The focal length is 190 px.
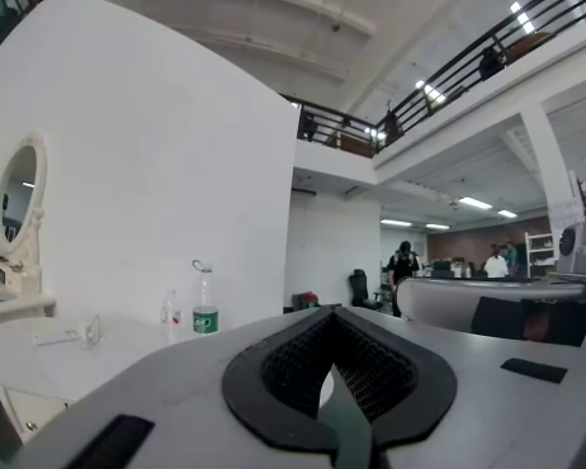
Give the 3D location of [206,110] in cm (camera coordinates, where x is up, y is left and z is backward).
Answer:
(66.5, 50.7, -92.3)

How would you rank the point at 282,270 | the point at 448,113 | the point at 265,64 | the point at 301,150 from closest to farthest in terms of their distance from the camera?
1. the point at 282,270
2. the point at 448,113
3. the point at 301,150
4. the point at 265,64

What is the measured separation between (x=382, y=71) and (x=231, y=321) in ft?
15.552

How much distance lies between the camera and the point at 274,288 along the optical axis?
0.944 metres

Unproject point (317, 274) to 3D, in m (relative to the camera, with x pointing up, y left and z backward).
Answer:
(-0.804, -0.481, -3.812)

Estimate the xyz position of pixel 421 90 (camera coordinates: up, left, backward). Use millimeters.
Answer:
(2150, -1850, -1981)

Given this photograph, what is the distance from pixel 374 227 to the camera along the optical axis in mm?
4271

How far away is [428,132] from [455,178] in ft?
5.219

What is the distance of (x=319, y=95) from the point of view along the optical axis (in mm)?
5109

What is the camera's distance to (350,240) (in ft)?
13.358

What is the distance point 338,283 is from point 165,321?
3.632 meters

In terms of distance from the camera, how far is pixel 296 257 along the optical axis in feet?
12.303

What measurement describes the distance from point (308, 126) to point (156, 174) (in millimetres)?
2932

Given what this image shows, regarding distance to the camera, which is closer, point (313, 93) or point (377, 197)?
point (377, 197)

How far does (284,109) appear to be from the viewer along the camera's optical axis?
1.042 meters

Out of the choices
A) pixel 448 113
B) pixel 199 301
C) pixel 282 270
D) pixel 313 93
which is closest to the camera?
pixel 199 301

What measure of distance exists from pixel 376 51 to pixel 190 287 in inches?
206.00

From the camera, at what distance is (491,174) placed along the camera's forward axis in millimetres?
2196

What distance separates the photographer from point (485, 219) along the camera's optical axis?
4.235 meters

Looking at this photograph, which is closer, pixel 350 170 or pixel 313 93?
pixel 350 170

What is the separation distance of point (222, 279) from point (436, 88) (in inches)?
134.07

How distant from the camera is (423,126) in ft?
6.012
